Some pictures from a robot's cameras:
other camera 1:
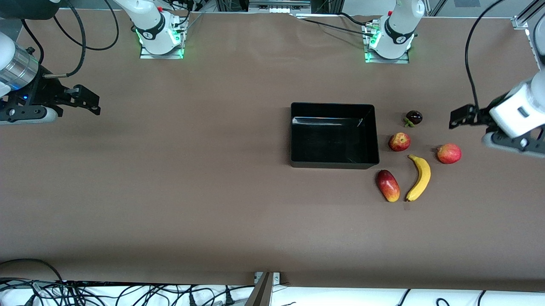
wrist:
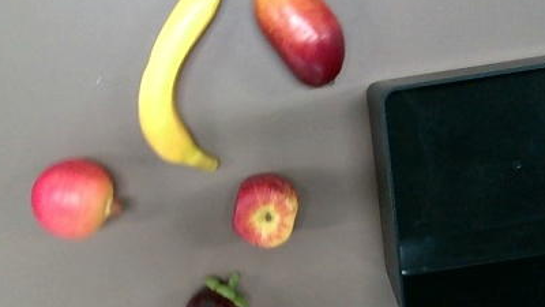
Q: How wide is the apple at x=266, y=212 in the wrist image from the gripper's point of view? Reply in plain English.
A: The span of the apple at x=266, y=212 in the wrist image from edge to edge is 5.9 cm.
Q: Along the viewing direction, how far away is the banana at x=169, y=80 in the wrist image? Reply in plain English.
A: The banana at x=169, y=80 in the wrist image appears at a camera distance of 50.2 cm.
